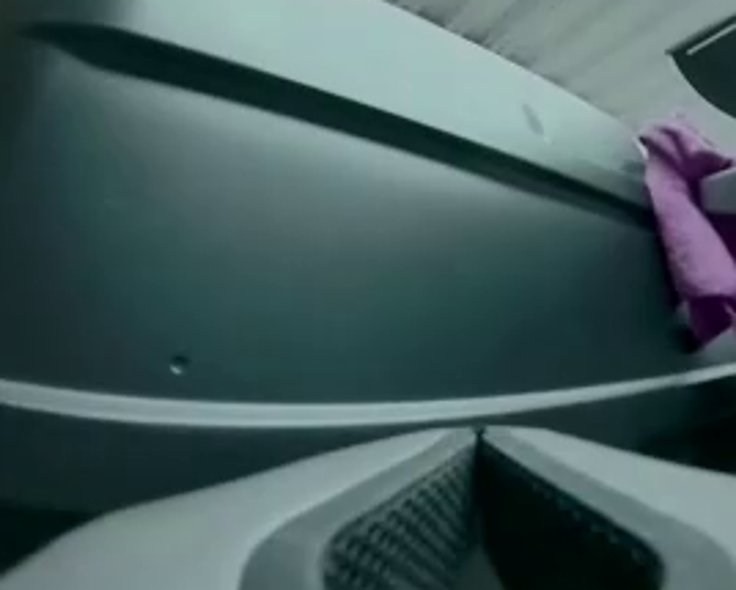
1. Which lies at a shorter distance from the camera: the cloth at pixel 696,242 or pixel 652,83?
cloth at pixel 696,242
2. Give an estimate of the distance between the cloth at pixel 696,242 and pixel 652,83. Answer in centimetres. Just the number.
218.2
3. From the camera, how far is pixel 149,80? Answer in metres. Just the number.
0.126
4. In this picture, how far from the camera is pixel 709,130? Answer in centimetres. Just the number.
193.9
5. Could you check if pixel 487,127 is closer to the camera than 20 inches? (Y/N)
Y
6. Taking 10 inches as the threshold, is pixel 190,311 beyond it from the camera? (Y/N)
N
